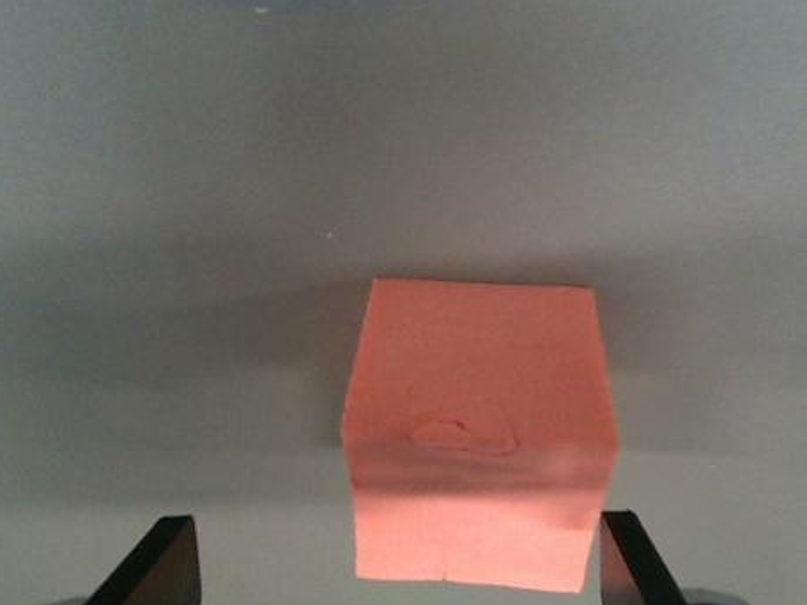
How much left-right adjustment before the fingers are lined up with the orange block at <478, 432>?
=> 1.8 centimeters right
